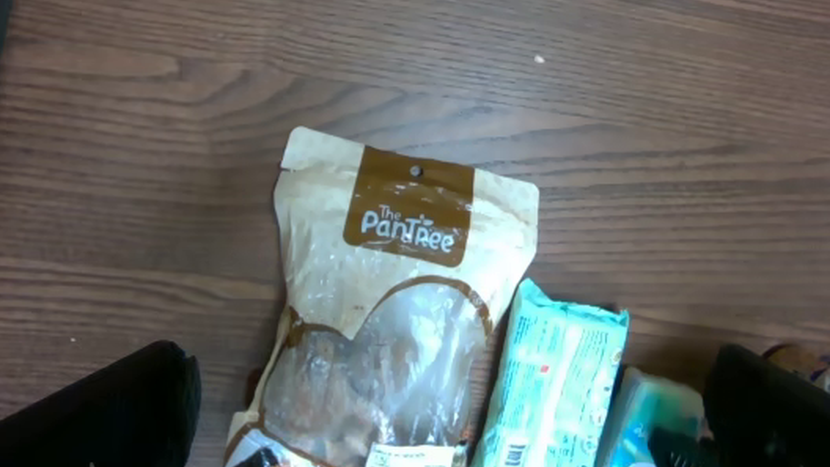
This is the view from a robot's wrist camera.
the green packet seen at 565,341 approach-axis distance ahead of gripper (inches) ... 6
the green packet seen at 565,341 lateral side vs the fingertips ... right
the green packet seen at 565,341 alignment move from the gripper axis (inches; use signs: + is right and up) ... (3, -6)
